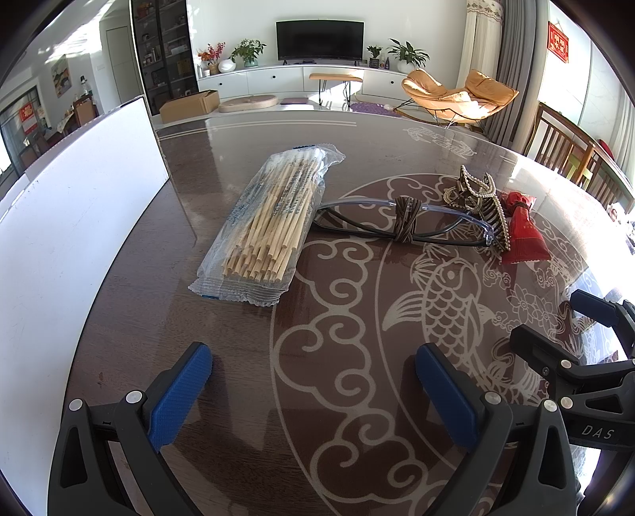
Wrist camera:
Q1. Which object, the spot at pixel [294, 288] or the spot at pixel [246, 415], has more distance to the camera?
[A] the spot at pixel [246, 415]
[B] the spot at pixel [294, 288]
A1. B

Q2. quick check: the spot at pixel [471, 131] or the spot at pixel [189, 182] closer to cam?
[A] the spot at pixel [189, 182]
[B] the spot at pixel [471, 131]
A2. A

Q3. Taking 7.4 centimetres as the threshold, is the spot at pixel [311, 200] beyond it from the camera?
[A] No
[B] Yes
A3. B

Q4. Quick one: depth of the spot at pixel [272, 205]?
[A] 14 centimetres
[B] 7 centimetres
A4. A

